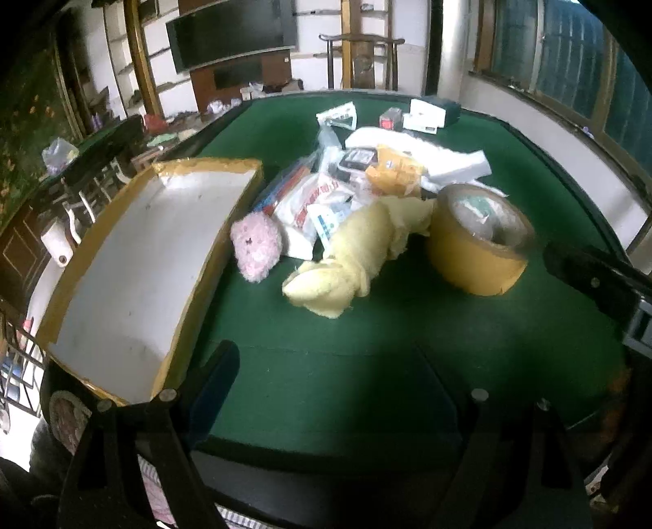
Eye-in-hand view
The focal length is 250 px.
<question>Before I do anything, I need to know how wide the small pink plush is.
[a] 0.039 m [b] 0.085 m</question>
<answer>a</answer>
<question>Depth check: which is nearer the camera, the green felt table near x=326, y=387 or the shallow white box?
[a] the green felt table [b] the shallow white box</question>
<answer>a</answer>
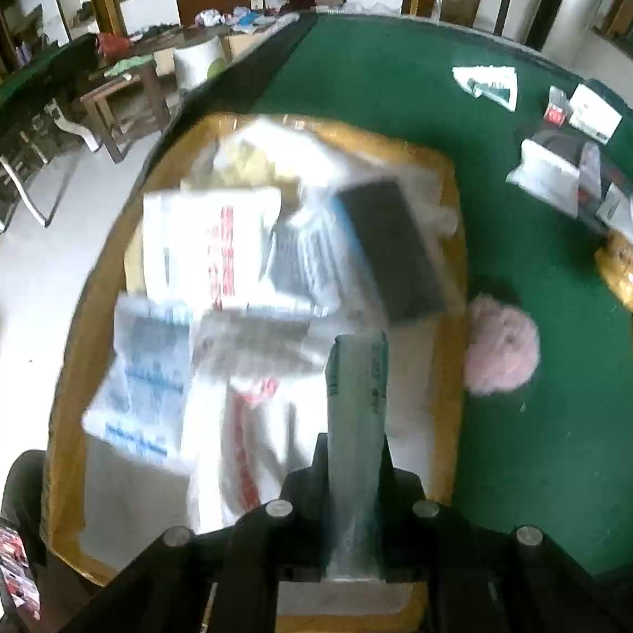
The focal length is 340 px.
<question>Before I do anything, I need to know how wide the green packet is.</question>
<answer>0.016 m</answer>
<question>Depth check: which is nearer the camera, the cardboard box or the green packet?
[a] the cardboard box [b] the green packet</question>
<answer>b</answer>
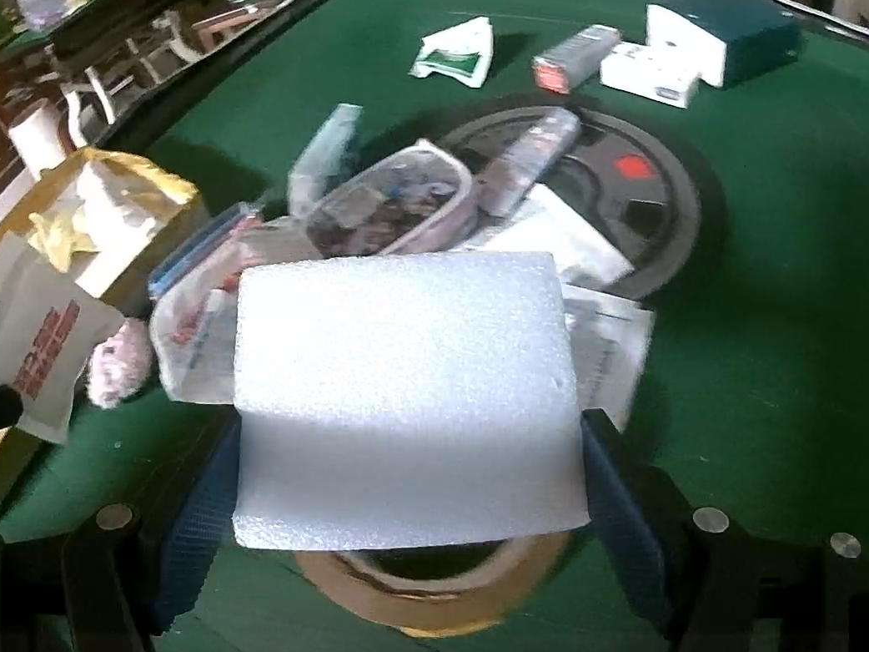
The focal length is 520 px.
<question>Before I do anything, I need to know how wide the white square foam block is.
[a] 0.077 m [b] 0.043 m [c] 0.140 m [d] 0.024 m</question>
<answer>a</answer>
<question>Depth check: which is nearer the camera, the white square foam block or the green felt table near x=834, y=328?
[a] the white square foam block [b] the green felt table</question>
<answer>a</answer>
